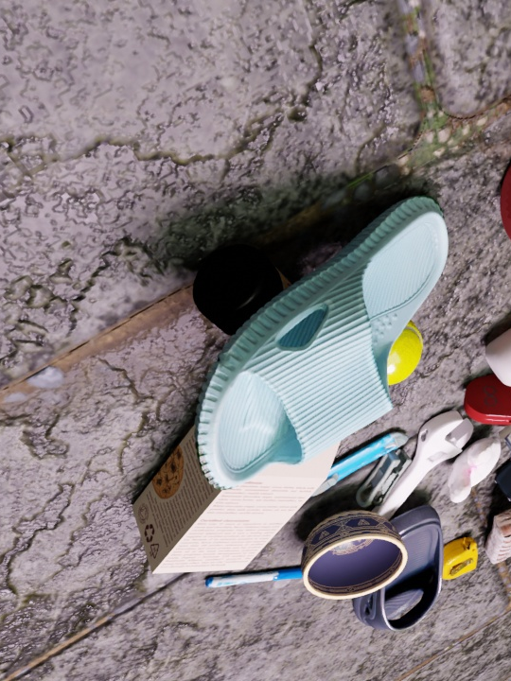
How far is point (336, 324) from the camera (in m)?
0.582
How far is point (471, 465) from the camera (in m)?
0.944
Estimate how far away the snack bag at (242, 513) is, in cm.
73.2
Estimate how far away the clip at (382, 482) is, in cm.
92.0
